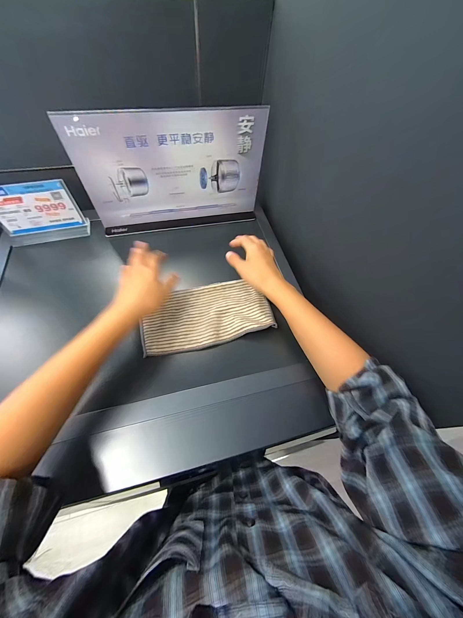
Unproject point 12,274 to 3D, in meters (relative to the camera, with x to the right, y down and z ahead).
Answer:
(-0.431, -0.069, 0.456)

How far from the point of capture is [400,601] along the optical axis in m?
0.157

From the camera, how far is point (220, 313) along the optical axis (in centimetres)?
42.3

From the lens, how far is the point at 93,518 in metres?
0.502

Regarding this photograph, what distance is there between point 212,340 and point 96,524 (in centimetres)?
50.0

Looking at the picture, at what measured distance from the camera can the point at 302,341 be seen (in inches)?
14.12

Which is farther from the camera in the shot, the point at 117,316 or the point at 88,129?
the point at 88,129

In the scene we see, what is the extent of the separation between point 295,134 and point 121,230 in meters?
0.420

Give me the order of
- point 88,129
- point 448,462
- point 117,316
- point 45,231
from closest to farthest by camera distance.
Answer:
point 448,462 < point 117,316 < point 88,129 < point 45,231

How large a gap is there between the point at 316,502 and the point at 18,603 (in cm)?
26.7

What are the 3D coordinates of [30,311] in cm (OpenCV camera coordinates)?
(-40.2, 0.4, 46.5)

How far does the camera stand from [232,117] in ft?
1.338

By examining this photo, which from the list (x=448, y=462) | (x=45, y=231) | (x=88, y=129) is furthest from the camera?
(x=45, y=231)

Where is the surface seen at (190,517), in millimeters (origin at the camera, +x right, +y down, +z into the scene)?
(-51, 260, 291)

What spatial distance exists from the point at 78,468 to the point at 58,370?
14.2 cm

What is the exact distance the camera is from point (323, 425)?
0.390m

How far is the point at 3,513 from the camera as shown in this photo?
0.640 feet

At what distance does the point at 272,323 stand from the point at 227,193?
325 mm

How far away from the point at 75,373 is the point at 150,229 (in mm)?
384

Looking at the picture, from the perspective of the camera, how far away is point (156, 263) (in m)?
0.387

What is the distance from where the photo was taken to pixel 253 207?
1.884ft

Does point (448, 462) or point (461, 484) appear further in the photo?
point (448, 462)

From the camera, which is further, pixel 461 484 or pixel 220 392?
pixel 220 392
